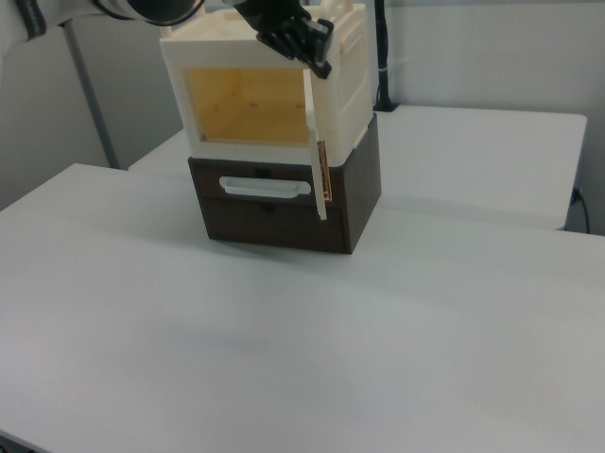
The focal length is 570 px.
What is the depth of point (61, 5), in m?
0.622
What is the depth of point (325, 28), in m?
0.713
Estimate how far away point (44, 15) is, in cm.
61.0
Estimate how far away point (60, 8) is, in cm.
62.2
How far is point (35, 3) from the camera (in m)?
0.600
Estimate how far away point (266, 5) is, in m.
0.675
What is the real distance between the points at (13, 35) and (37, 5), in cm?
4.3
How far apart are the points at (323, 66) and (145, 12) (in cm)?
28.5
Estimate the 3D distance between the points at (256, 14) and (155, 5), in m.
0.150
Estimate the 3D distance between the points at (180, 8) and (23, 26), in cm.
16.5
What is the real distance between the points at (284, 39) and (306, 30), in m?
0.047
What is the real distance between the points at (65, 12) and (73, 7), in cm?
1.1
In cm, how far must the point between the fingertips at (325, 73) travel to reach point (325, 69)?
2.2
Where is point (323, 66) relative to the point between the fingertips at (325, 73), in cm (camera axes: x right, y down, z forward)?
-0.4, -0.2, -2.6
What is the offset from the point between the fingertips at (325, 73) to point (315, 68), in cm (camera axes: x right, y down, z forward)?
-1.5, -0.1, -2.2
